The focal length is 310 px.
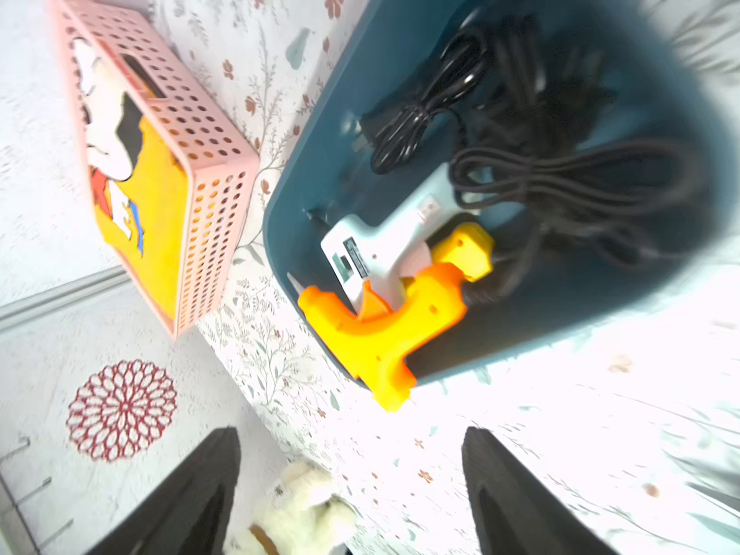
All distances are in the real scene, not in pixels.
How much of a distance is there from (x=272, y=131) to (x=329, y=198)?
9.4 centimetres

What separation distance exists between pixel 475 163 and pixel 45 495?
2.488ft

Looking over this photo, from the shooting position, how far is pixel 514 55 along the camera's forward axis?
5.98 inches

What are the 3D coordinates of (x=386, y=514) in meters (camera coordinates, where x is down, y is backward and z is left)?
(0.322, -0.461, -0.023)

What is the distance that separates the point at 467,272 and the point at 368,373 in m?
0.09

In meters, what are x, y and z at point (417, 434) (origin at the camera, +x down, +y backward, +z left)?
(0.162, -0.351, -0.051)

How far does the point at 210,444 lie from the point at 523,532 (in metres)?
0.08

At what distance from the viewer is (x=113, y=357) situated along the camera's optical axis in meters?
0.61

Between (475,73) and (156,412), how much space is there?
2.453 feet

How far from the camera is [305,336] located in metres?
0.41

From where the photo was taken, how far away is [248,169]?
0.31m

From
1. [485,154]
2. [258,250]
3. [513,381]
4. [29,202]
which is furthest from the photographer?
[29,202]

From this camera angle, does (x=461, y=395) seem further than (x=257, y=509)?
No

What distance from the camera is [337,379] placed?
15.79 inches

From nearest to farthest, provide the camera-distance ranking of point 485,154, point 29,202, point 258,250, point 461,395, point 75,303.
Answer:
point 485,154, point 461,395, point 258,250, point 29,202, point 75,303

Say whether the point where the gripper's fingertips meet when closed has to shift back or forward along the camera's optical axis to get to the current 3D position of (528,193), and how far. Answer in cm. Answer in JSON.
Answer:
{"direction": "forward", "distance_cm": 4.2}

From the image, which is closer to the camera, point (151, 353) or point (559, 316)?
point (559, 316)

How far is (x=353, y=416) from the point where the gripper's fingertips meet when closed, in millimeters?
343

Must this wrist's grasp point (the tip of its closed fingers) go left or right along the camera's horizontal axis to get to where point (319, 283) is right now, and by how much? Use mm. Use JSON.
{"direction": "left", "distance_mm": 39}

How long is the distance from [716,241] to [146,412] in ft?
2.59

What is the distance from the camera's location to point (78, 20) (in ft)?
0.91

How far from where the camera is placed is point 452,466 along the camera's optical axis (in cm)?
33.7

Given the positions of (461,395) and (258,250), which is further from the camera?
(258,250)

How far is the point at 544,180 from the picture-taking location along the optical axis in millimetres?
130

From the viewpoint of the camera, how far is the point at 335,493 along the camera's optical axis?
1.783ft

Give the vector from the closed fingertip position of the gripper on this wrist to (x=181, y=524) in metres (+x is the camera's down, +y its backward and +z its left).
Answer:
(0.002, 0.028, 0.036)

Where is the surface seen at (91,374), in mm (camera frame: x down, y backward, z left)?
(178, -577, 550)
